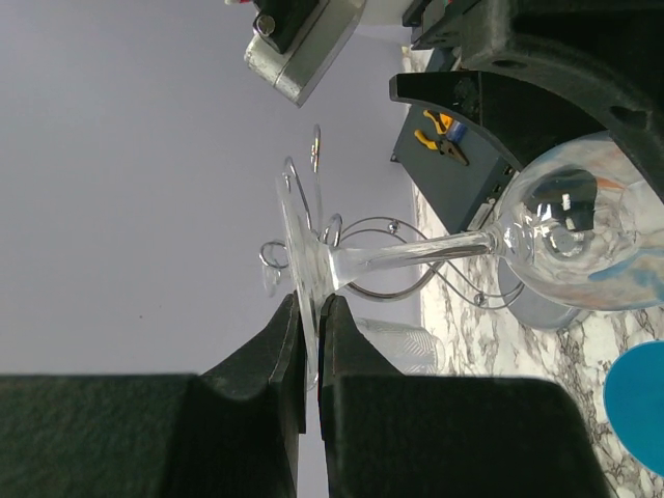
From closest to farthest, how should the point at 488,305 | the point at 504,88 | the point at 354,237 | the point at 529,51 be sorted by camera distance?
the point at 529,51 → the point at 504,88 → the point at 488,305 → the point at 354,237

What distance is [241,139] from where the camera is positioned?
2.458ft

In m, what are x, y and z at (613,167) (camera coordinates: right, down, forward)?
(0.090, -0.028, 0.130)

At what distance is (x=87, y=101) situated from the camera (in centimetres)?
67.0

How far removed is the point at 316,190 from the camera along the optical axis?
75.6 centimetres

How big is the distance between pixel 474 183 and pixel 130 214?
54.0cm

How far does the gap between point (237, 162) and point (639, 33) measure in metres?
0.703

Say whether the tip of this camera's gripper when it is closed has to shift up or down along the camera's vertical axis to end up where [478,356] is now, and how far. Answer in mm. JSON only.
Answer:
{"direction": "down", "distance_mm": 140}

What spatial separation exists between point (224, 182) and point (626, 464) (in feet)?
2.219

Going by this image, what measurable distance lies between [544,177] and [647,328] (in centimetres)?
36.6

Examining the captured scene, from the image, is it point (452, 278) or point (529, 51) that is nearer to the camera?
point (529, 51)

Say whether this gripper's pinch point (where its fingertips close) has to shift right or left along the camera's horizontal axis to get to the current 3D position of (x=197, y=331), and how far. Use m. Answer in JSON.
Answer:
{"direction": "left", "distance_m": 0.214}

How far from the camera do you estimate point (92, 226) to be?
2.065 ft

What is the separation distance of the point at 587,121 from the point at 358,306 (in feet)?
1.977

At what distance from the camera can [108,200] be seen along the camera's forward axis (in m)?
0.646

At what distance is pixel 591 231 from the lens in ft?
0.433

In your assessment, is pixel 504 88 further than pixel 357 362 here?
Yes

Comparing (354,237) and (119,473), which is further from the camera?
(354,237)

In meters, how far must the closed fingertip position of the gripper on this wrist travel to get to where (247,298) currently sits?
0.562

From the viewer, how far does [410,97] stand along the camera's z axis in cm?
18.1

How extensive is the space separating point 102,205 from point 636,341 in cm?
73.5

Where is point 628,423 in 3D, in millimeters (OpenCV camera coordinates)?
(194, 113, 267)

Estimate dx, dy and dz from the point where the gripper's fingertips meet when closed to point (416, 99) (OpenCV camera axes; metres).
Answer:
(0.043, -0.088, 0.032)

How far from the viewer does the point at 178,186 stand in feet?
2.265

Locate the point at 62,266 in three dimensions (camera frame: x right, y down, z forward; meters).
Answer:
(-0.408, 0.018, 0.602)

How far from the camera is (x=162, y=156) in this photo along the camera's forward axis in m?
0.692

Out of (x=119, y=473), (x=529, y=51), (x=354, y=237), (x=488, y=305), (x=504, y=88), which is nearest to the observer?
(x=119, y=473)
